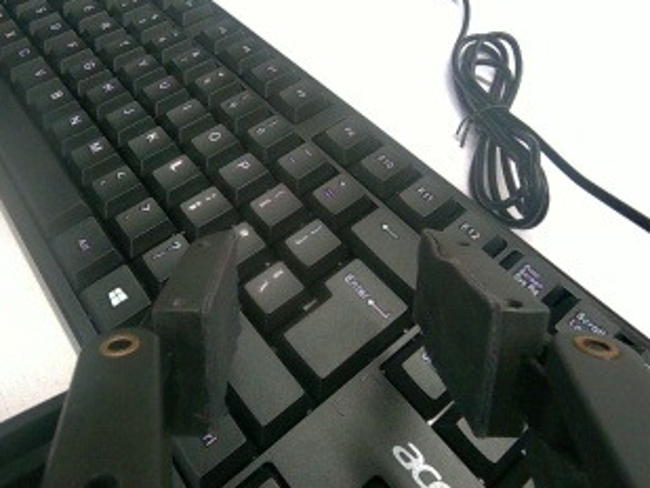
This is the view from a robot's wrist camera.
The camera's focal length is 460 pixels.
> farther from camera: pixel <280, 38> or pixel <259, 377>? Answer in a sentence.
Pixel <280, 38>, it's more distant.
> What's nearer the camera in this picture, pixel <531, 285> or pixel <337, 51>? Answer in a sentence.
Pixel <531, 285> is closer to the camera.
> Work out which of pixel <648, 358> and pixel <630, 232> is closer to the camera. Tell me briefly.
Should be pixel <648, 358>.
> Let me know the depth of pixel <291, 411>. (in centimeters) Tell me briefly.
Close to 12 cm.
